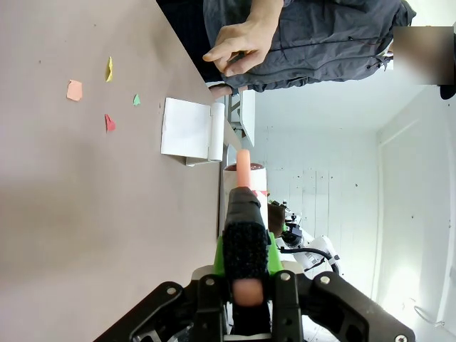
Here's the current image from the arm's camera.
> width check, the white card stand located at <192, 131> vs 26 cm: is it wider
no
> Estimate how far from the lens the white card stand located at <192, 131> is. (in centimetres) No need to be exact. Use a full sentence.
The white card stand located at <192, 131> is at a depth of 45 cm.
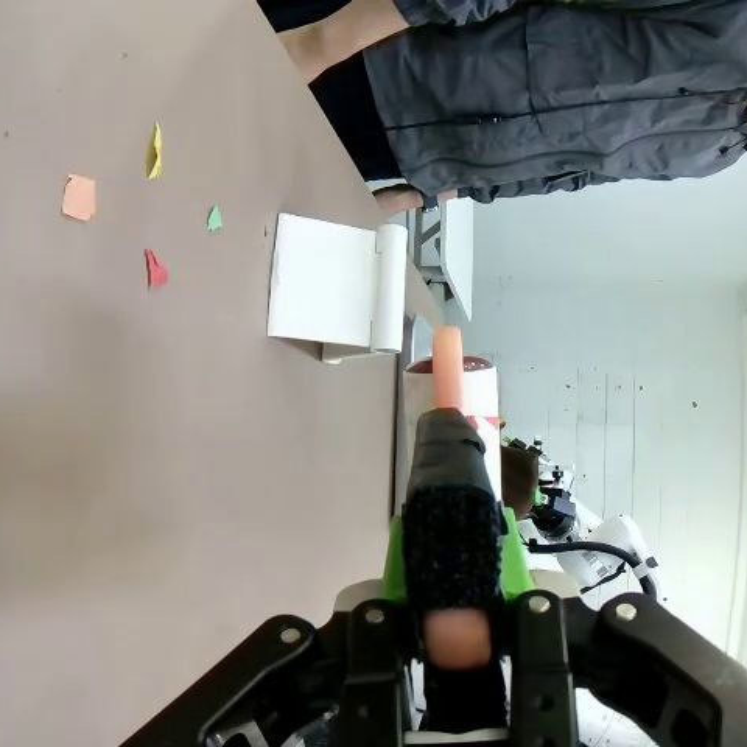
> Estimate how far from the lens the white card stand located at <340, 276> is. (in centimetres) No need to be exact. Use a full sentence.
The white card stand located at <340, 276> is at a depth of 45 cm.
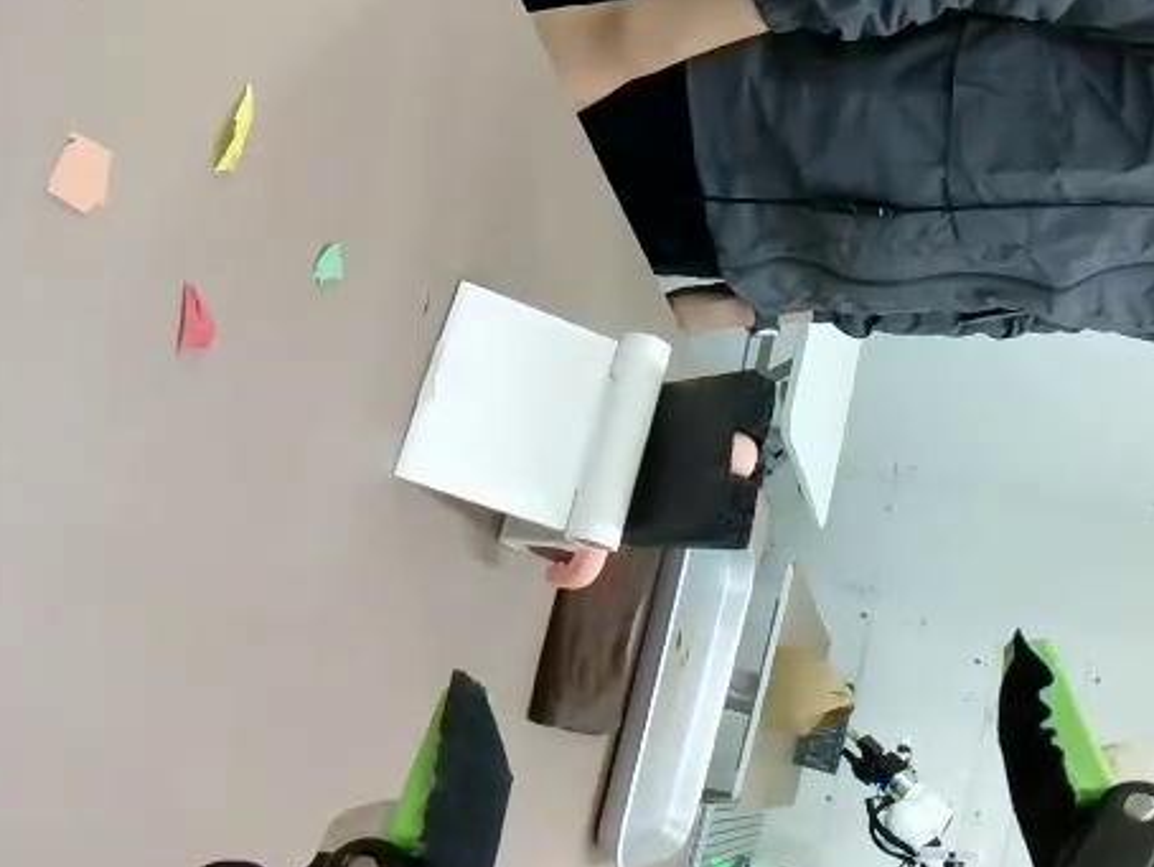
> Estimate how far from the lens the white card stand is. (in centimetres) No need to be exact. Use a full sentence.
The white card stand is at a depth of 45 cm.
